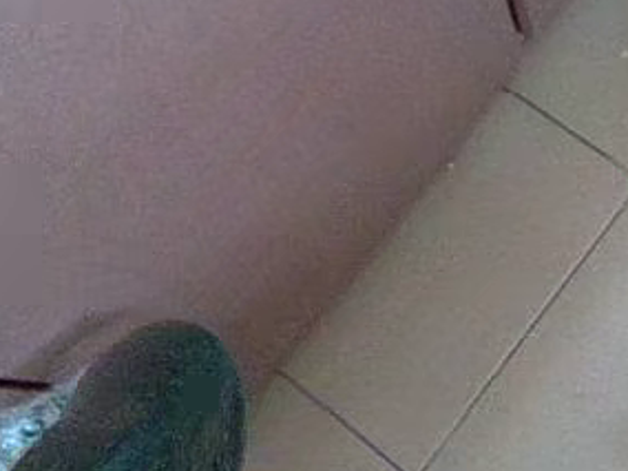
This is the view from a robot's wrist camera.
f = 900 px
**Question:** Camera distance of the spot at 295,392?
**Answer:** 0.767 meters

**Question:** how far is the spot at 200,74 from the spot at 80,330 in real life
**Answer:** 0.140 meters

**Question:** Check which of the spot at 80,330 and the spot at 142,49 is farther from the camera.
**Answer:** the spot at 80,330

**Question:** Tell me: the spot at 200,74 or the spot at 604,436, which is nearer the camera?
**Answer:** the spot at 200,74

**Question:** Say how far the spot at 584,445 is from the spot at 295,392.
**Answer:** 0.251 meters

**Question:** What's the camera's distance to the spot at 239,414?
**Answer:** 0.103 meters

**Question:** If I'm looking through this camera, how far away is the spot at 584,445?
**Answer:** 0.663 meters

